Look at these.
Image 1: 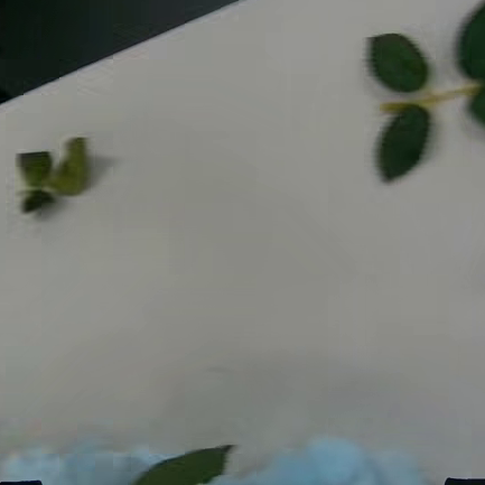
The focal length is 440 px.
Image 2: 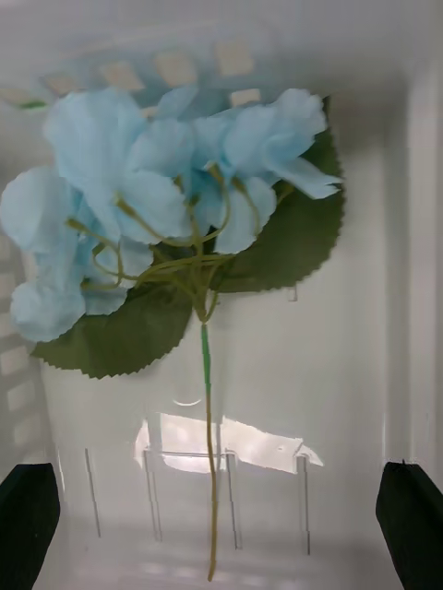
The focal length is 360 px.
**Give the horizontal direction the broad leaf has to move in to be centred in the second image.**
right

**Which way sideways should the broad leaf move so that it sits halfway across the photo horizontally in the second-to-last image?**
left

